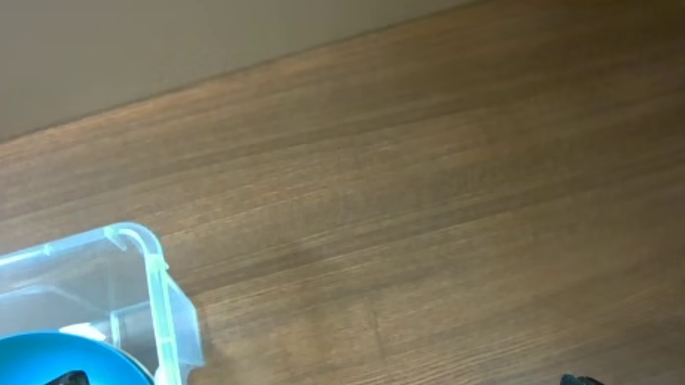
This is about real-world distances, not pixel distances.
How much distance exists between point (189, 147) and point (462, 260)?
0.979ft

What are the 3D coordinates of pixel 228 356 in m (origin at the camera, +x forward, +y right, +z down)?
(0.413, -0.100, 0.143)

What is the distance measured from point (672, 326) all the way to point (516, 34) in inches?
13.32

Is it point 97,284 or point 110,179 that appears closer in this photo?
point 97,284

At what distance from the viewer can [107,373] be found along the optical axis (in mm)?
362

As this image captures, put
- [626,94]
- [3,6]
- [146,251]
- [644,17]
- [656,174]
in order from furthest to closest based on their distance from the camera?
[644,17]
[626,94]
[656,174]
[3,6]
[146,251]

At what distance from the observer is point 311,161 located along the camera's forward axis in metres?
0.493

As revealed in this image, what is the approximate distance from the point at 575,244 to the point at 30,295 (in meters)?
0.461

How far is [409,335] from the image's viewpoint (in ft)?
1.367

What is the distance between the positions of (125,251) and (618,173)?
17.84 inches

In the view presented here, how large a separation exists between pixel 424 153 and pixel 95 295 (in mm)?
327

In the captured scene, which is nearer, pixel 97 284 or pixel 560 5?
pixel 97 284

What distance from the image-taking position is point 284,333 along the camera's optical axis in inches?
16.56

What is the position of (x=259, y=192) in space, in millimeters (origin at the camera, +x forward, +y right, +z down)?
(480, -83, 0)

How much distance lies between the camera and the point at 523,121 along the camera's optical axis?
1.663 feet

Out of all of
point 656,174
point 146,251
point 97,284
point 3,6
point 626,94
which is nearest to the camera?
point 146,251

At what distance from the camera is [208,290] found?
0.439 metres

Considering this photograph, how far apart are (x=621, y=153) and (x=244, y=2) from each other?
0.401m

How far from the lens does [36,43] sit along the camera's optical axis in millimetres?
433

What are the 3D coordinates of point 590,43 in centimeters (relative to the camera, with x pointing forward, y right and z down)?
(54.7, 27.6, -16.5)

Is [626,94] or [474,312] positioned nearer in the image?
[474,312]

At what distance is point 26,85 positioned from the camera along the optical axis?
0.466m

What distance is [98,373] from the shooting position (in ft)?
1.198
